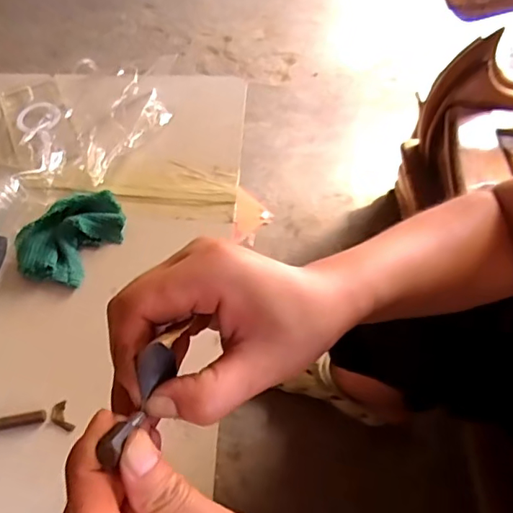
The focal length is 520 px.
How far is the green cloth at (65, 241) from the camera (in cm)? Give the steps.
Endpoints: (111, 192), (29, 279)
Actual span ≈ 12.9 cm
Span in pixels = √((111 - 29)² + (279 - 192)²) = 120 px
Depth = focal length × actual span / span in pixels = 520 × 12.9 / 120 = 55.9 cm
